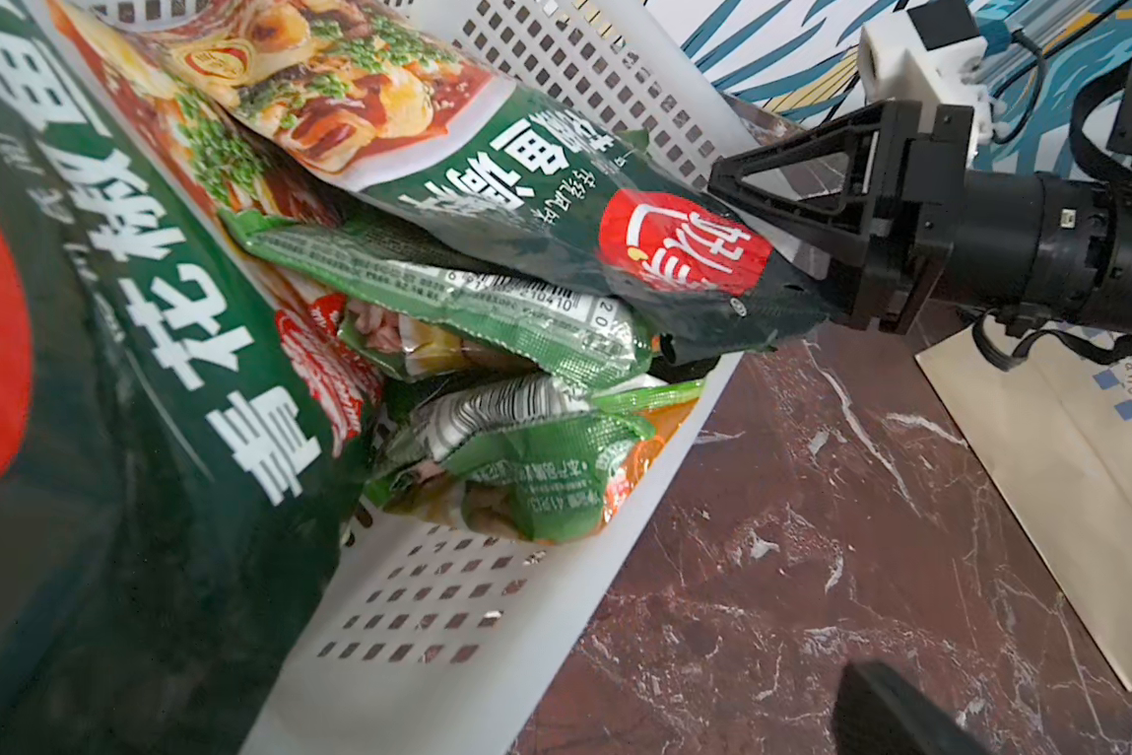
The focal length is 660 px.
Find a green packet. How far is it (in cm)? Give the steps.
Position in the image: (374, 259)
Endpoints: (292, 219), (647, 367)
Span in pixels = √((647 − 292)² + (367 − 219)²) = 385 px
Real span ≈ 10.3 cm
Distance = focal length × real span ÷ span in pixels = 660 × 10.3 ÷ 385 = 17.7 cm
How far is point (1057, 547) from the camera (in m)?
0.534
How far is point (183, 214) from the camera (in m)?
0.146
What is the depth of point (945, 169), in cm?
25.9
